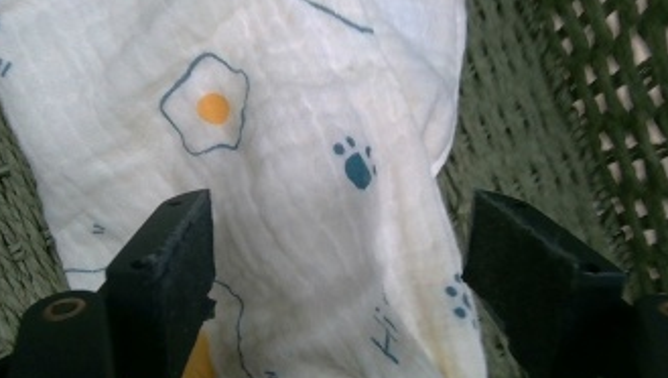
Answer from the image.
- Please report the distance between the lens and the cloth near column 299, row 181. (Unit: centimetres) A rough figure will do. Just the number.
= 12
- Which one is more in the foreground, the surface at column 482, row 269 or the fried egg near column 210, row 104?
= surface at column 482, row 269
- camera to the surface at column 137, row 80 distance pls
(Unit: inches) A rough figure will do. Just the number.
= 5
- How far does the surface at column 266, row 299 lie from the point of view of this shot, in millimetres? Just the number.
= 111
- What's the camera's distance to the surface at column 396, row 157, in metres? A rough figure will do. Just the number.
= 0.13
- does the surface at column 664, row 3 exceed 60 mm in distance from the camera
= Yes
